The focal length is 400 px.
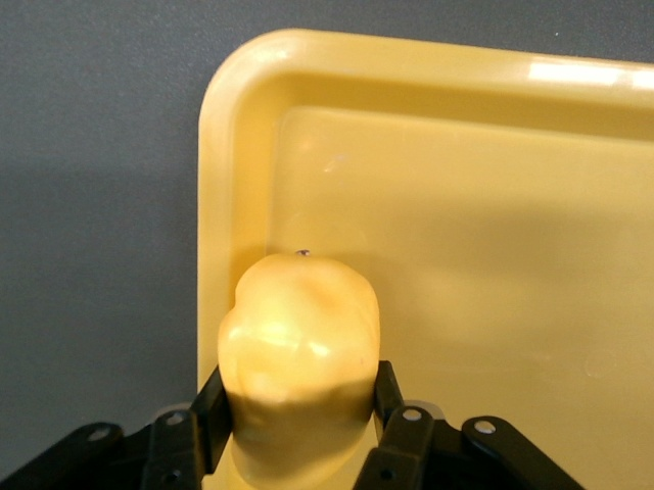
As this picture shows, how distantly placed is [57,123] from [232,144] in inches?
3.59

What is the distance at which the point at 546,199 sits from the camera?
0.574 feet

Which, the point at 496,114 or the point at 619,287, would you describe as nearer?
the point at 496,114

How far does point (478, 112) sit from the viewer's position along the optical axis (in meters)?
0.163

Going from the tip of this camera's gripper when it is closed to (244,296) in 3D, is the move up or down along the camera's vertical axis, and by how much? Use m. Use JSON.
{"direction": "up", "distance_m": 0.047}

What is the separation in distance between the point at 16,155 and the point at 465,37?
0.208m

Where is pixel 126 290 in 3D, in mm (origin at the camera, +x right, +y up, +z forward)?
(-102, -21, 198)

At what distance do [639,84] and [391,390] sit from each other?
0.145 m

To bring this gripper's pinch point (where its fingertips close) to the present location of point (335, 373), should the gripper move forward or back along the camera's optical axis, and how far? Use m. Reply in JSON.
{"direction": "back", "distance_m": 0.040}

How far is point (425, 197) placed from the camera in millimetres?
176

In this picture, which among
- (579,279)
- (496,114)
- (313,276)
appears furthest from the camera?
(579,279)

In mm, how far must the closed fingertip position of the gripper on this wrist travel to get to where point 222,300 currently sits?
54

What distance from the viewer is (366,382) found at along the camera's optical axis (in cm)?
13.3

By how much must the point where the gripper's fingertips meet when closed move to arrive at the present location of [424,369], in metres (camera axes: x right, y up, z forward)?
(0.057, 0.003, 0.032)

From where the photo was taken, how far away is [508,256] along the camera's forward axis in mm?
182

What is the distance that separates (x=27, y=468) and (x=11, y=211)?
0.473ft

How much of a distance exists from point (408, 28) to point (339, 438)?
16.2 cm

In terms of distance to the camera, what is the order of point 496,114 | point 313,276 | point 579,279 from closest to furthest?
point 313,276, point 496,114, point 579,279

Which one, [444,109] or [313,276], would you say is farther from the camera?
[444,109]

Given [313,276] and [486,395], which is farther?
[486,395]

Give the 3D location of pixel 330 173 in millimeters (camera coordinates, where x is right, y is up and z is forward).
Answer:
(0, 34, 175)

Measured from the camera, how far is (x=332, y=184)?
176 mm

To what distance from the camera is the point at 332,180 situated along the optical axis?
0.577 ft

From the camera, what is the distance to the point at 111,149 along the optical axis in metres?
0.180

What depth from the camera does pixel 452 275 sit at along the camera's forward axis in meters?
0.184

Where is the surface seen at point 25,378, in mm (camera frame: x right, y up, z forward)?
(-166, -70, 213)

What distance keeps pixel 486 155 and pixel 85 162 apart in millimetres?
182
